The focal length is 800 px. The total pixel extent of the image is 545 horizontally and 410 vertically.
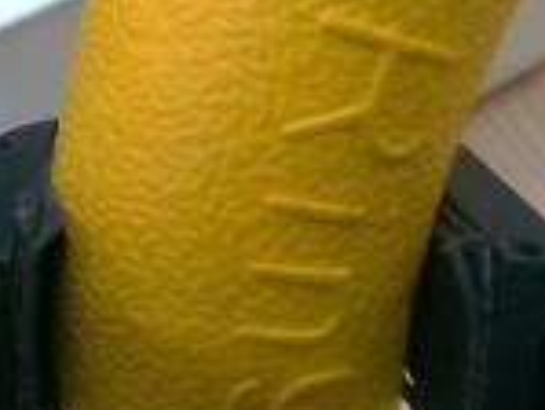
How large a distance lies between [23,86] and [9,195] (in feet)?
0.567

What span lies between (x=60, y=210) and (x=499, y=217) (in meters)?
0.044

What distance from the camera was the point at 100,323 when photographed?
0.256 feet

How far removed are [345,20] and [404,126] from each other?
0.037 feet

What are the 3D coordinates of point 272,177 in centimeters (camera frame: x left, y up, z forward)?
(0.0, 0.2, 7.0)

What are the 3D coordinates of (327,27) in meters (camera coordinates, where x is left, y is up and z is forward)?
(-0.004, 0.015, 0.066)

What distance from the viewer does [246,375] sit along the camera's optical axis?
0.076 meters

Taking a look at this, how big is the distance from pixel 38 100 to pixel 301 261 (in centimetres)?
19.6

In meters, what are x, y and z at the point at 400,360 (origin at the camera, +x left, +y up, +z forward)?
(-0.013, -0.016, 0.086)

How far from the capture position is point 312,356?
7.7cm

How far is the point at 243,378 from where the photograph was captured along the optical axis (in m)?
0.076

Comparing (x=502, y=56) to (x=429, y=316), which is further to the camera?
(x=502, y=56)

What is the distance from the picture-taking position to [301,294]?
7.4cm

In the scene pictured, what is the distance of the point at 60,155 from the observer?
3.18 inches

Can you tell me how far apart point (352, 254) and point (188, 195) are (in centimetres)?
1.6

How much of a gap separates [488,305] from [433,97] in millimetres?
20

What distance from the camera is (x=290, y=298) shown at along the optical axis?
0.074 metres

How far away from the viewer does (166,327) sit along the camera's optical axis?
0.247 ft

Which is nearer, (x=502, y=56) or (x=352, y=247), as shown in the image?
(x=352, y=247)

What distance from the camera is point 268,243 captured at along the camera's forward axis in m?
0.072

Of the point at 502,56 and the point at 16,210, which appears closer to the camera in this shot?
the point at 16,210
